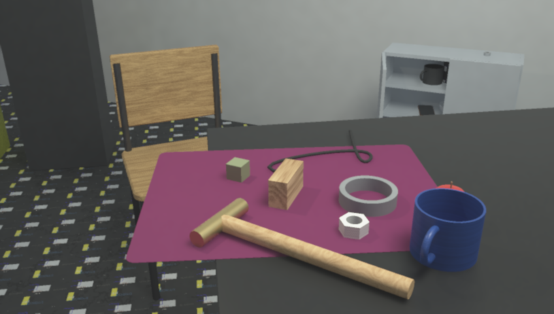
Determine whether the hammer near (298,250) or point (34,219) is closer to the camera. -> The hammer near (298,250), it seems.
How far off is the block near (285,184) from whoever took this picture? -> It's 839 millimeters away.
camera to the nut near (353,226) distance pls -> Somewhere near 777 millimeters.
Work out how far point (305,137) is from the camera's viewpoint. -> The depth is 1125 millimeters.
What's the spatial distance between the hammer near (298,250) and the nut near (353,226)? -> My estimate is 101 millimeters.
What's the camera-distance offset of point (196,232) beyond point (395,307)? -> Around 106 millimeters deeper.
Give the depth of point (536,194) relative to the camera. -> It's about 899 millimeters away.
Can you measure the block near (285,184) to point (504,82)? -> Just about 1745 millimeters.
